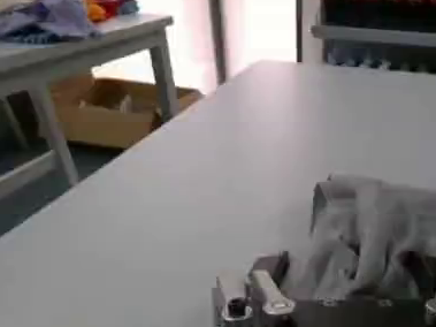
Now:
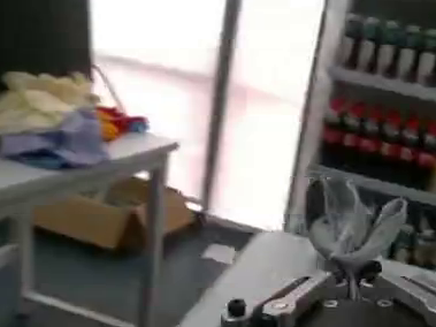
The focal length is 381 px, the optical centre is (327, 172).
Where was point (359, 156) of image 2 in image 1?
[364, 6]
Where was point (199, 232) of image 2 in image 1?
hidden
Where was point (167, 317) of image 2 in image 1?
hidden
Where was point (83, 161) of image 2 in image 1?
[72, 34]
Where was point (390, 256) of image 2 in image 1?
hidden
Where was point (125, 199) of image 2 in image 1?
[148, 105]
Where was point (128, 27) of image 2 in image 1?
out of view
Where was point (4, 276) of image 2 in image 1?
[58, 185]
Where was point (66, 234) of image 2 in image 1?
[101, 143]
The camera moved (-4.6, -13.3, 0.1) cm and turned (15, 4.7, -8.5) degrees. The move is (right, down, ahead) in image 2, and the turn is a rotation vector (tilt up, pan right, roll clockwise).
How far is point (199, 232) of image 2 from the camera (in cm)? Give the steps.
In image 1: hidden, so can't triangulate
Depth by eye ≈ 222.3 cm
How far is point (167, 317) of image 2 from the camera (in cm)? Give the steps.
In image 1: hidden, so can't triangulate
Depth by eye ≈ 151.3 cm
